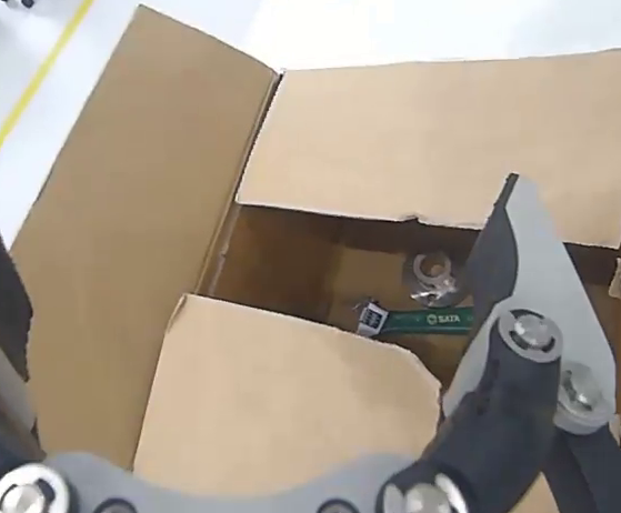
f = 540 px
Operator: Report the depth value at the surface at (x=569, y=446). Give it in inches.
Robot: 3.5 inches.
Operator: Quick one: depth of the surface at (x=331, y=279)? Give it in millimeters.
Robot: 497 millimeters.
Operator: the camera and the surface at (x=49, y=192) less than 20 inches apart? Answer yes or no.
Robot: Yes.
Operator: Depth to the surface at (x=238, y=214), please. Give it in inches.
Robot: 14.7 inches.
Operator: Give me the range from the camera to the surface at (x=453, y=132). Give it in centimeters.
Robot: 32.0 centimeters.
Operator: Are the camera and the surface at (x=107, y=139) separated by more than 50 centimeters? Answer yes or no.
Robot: No.
